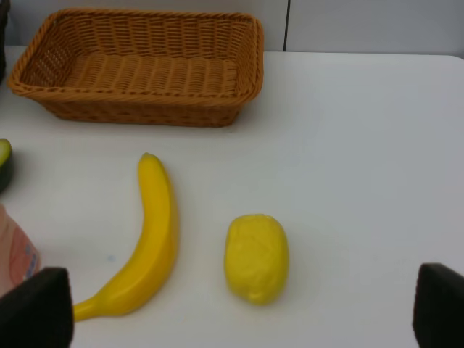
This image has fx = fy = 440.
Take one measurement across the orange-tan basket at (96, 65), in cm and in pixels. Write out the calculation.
Real span ≈ 29.4 cm
Edge pixels: (16, 63), (262, 71)
Span in the image = √((262 - 16)² + (71 - 63)²) = 246 px
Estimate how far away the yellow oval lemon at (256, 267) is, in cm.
38.1
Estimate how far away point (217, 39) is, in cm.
62.3
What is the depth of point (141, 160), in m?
0.489
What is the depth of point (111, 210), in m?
0.473
